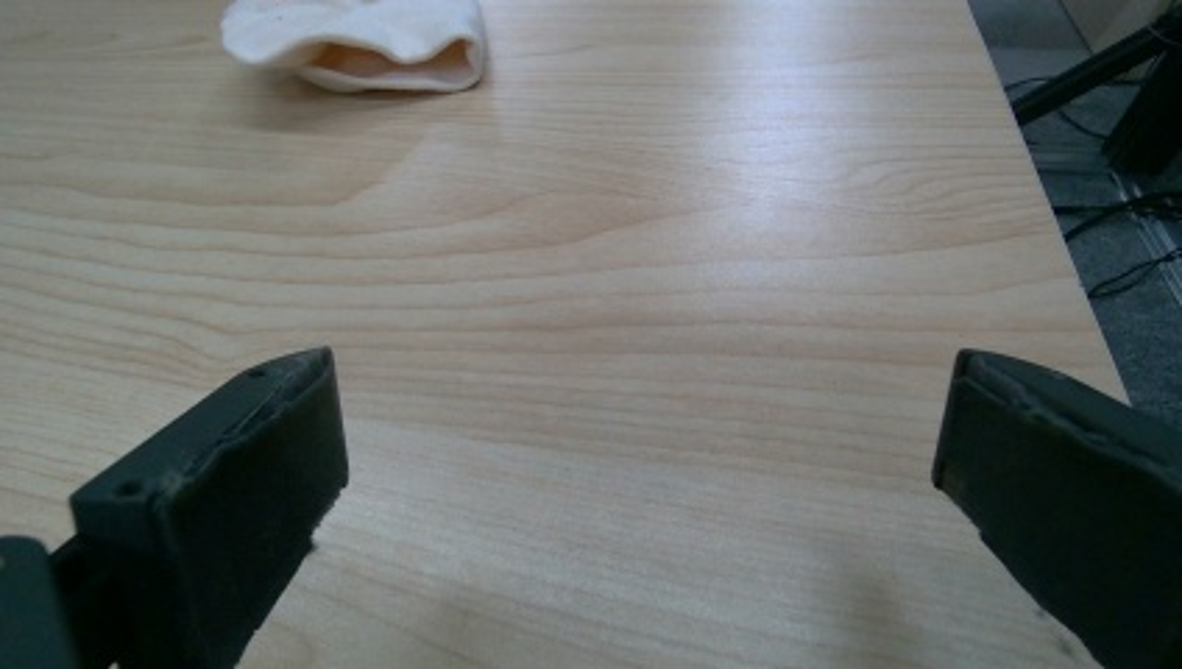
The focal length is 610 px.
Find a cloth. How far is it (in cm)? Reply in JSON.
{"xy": [358, 45], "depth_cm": 21.7}
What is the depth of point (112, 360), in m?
0.156
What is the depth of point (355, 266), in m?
0.171
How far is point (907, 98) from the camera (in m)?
0.204
